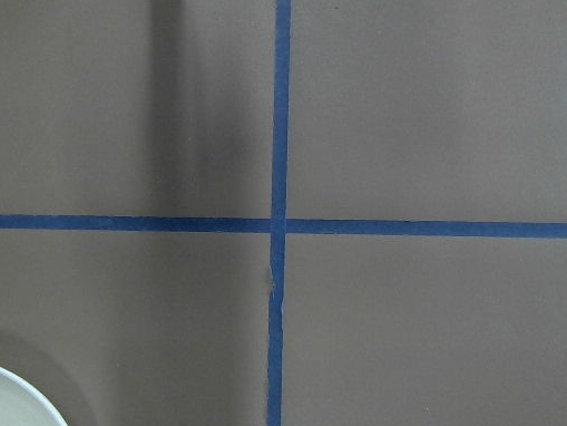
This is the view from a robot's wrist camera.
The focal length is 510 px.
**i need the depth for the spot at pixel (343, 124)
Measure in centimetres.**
35.3 cm

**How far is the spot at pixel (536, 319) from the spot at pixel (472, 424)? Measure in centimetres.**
8.3 cm

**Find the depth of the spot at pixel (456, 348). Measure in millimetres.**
346 mm

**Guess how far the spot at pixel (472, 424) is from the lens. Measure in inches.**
13.5 in

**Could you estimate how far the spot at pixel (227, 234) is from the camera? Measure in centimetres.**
35.4 cm

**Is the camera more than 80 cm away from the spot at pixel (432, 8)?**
no

